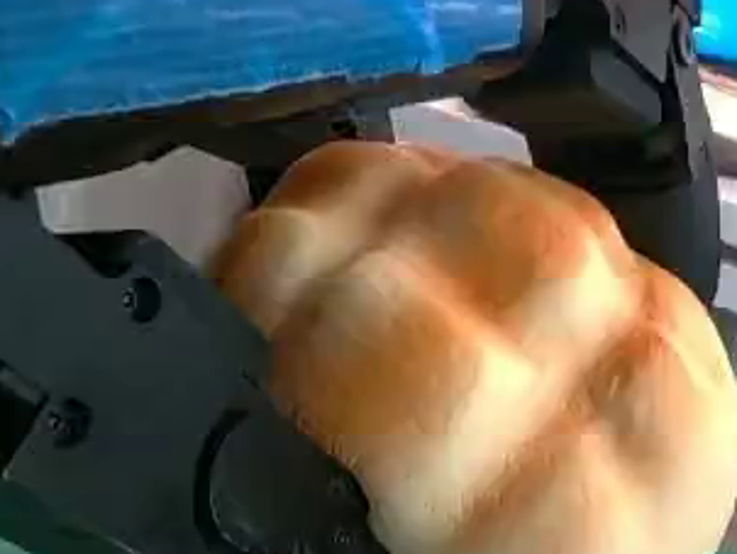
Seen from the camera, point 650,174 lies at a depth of 0.149 meters.
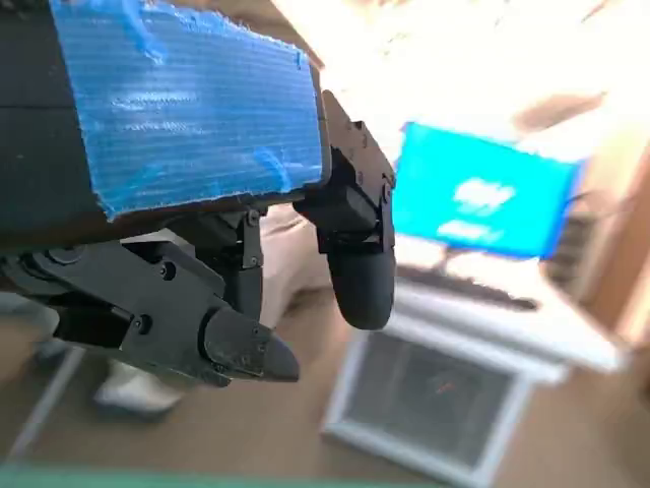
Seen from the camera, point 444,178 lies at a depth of 1.229 meters.
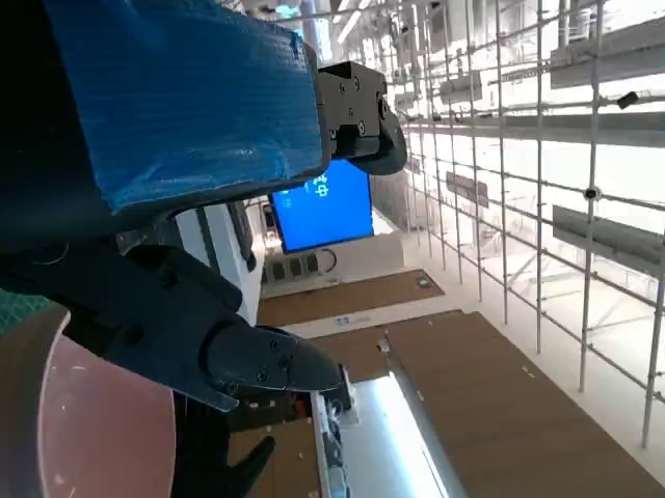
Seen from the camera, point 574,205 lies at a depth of 3.110 meters.
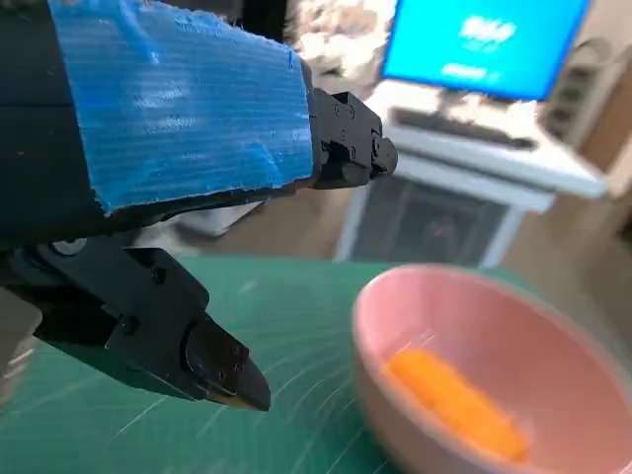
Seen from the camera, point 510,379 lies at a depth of 0.330 meters.
